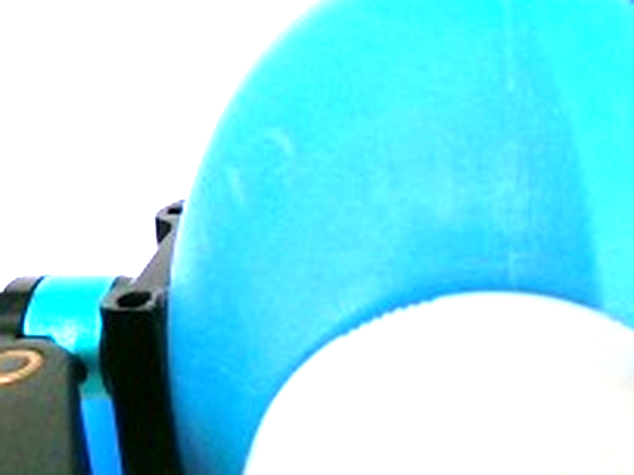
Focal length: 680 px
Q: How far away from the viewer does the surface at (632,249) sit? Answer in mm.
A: About 79 millimeters.
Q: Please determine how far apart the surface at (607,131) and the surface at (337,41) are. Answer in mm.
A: Somewhere around 36 millimeters.
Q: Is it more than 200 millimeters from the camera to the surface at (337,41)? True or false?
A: False.
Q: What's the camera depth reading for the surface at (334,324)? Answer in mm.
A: The camera is 79 millimeters from the surface at (334,324).
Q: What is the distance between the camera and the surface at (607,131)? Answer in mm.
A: I'd estimate 81 millimeters.
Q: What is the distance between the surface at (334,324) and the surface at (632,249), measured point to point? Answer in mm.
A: ~37 millimeters
